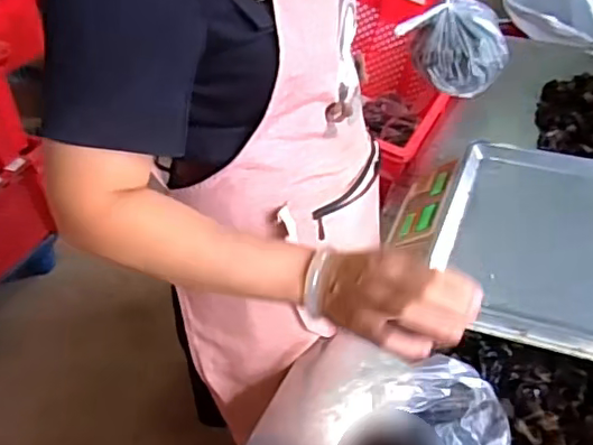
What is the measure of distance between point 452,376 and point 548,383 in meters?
0.18

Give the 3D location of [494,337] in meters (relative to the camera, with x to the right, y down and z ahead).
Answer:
(0.239, 0.139, 0.761)

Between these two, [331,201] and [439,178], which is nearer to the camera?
[331,201]

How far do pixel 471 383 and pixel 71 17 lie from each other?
1.601ft

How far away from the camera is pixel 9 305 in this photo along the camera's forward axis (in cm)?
170.8

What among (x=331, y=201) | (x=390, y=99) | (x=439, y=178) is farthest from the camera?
(x=390, y=99)

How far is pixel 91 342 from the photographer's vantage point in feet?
5.29

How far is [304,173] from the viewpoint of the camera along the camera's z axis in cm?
70.3

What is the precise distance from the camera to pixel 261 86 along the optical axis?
0.62 meters

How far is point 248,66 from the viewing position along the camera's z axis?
0.60 metres

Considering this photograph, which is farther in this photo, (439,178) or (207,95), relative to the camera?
(439,178)

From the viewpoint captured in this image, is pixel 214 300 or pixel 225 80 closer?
pixel 225 80

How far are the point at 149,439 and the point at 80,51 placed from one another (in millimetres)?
1130

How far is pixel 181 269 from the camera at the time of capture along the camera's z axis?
59.3 centimetres

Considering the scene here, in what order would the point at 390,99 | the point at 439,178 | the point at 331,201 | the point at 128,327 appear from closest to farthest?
the point at 331,201 → the point at 439,178 → the point at 390,99 → the point at 128,327

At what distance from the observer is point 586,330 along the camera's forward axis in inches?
27.17

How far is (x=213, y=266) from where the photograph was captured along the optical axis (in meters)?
0.59

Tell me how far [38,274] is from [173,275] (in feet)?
4.56

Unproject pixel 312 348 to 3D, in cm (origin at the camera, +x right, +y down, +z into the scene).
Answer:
(2.0, 15.8, 80.6)

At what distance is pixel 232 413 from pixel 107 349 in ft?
2.65

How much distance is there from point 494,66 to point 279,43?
39.2 centimetres

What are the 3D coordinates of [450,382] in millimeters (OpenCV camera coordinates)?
(149, 155, 612)

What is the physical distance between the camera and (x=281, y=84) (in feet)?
2.03
